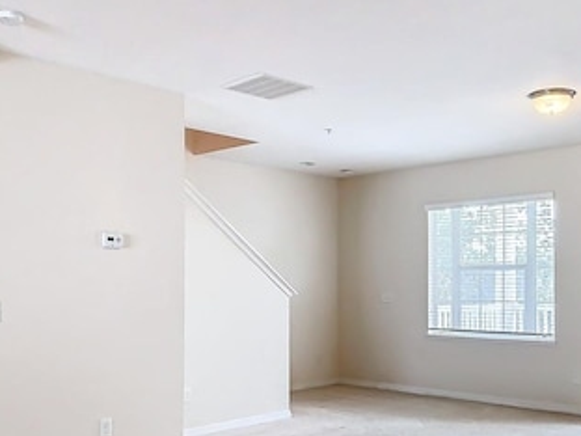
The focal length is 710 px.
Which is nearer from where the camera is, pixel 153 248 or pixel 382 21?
pixel 382 21

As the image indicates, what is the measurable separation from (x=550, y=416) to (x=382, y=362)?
242 cm

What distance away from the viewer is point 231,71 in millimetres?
4673

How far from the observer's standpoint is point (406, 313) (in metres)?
8.30

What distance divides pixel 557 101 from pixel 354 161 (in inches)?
128

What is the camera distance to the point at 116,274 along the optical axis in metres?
4.79

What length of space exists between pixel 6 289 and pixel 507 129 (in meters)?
4.26

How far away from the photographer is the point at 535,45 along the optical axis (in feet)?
13.3

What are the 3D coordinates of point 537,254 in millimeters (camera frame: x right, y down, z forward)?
(2563, 376, 7226)

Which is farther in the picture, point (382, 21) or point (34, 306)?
point (34, 306)

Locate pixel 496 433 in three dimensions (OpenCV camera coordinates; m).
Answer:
(1.75, 1.83, 5.82)

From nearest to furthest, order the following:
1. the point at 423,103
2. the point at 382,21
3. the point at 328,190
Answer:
the point at 382,21 → the point at 423,103 → the point at 328,190

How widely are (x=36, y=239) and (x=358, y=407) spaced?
3961mm

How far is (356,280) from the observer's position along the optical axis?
894 cm

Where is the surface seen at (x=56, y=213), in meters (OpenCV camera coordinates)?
(-1.45, -0.02, 4.57)

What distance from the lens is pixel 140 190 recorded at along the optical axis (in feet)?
16.3

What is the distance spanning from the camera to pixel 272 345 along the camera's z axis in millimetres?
6775

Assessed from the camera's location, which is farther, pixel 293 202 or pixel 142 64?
pixel 293 202

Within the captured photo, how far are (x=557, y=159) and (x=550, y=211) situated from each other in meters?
0.53

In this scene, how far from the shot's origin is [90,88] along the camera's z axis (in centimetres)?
478

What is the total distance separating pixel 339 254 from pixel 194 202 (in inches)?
131

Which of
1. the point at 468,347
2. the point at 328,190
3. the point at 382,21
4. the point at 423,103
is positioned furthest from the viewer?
the point at 328,190

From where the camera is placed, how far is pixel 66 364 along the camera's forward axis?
14.8ft
